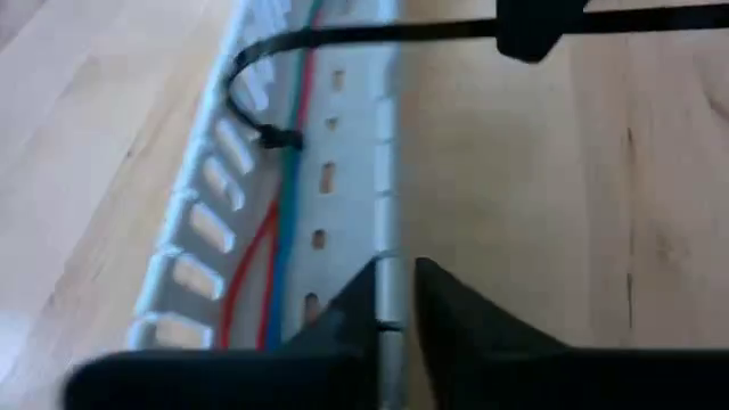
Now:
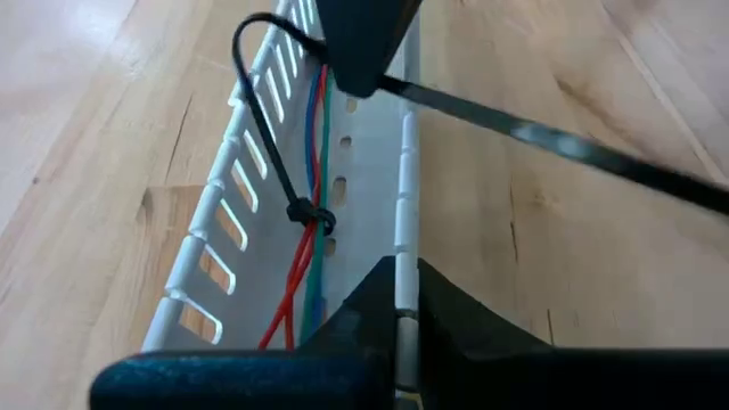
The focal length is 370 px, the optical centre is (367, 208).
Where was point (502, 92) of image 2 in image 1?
[632, 107]
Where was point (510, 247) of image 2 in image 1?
[623, 303]
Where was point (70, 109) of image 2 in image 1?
[163, 81]
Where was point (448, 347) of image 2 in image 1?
on the gripper
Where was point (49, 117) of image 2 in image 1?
[144, 87]
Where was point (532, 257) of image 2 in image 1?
[649, 321]
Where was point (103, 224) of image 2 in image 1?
hidden
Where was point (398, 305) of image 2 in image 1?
on the gripper
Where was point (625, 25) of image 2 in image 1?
out of view
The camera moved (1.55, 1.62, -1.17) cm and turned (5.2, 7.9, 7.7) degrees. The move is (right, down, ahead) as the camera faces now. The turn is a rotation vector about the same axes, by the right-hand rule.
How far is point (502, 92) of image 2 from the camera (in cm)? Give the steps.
In image 1: (632, 107)
Lens distortion: small
With the camera's turn undone = (632, 107) rotated by (-5.2, -7.9, -7.7) degrees = (545, 121)
Disparity in x = 545 − 502 = 43 px
Pixels from centre = 545 − 367 = 178 px
Depth = (focal length × move right − pixels from centre × move ahead) / disparity = (370 × 1.55 − 178 × (-1.17)) / 43 = (573.5 − (-208.26)) / 43 = 781.76 / 43 = 18.2 cm
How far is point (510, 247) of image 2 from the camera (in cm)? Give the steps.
In image 1: (623, 303)
Lens distortion: small
With the camera's turn undone = (623, 303) rotated by (-5.2, -7.9, -7.7) degrees = (570, 300)
Disparity in x = 570 − 510 = 60 px
Pixels from centre = 570 − 367 = 203 px
Depth = (focal length × move right − pixels from centre × move ahead) / disparity = (370 × 1.55 − 203 × (-1.17)) / 60 = (573.5 − (-237.51)) / 60 = 811.01 / 60 = 13.5 cm
